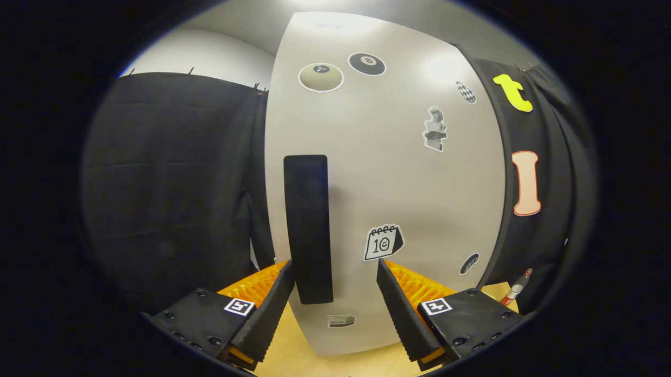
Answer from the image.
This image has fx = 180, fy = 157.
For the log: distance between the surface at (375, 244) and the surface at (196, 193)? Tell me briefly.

approx 30.7 in

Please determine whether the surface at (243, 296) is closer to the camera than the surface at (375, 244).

yes

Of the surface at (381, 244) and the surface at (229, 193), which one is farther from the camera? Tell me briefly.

the surface at (229, 193)

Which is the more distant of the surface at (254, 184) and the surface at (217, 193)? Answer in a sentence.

That would be the surface at (254, 184).

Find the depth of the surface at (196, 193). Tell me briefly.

23.5 in from the camera.

